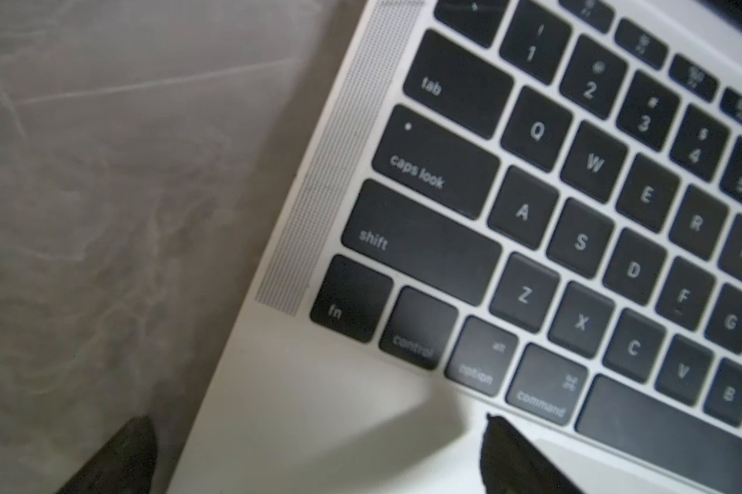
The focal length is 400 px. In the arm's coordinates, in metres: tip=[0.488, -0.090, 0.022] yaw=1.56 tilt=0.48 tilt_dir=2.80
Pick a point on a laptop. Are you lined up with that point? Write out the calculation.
Laptop: at (574, 242)
Spot straight below the gripper: (312, 432)
Error right in the picture ≈ 0.069 m
Error up in the picture ≈ 0.044 m
Picture right, in the arm's axes = (cos(yaw), sin(yaw)) = (cos(1.56), sin(1.56)) = (0.011, 1.000)
Picture up, in the arm's axes = (-sin(yaw), cos(yaw)) = (-1.000, 0.011)
Move = error right × picture right + error up × picture up = 0.069 × (0.011, 1.000) + 0.044 × (-1.000, 0.011) = (-0.043, 0.069) m
New position = tip + move = (0.488, -0.090) + (-0.043, 0.069) = (0.445, -0.021) m
Length of the move = √((-0.043)² + 0.069²) = 0.081 m
Lined up (within 0.02 m)? 0.081 ≥ 0.02, so no
